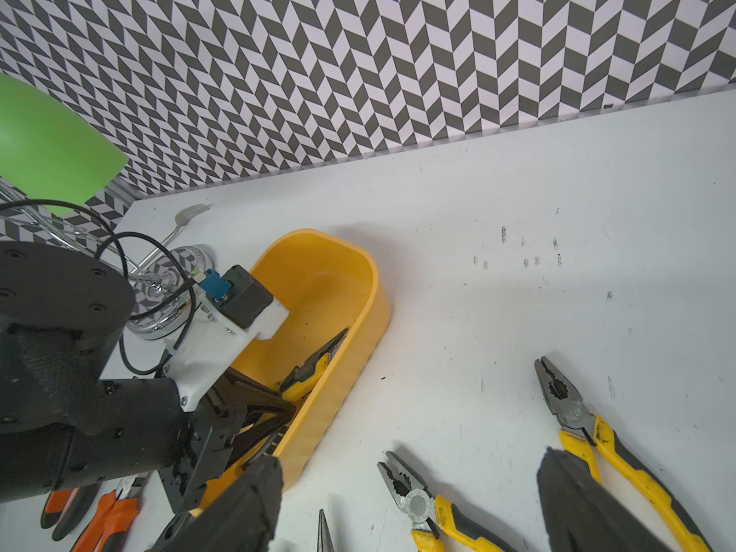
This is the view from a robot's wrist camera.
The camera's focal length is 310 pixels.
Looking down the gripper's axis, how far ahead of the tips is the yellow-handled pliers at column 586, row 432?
9.7 cm
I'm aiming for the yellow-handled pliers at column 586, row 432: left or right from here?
right
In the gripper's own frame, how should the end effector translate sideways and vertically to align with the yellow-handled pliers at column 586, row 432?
right: 14.4 cm, down: 10.3 cm
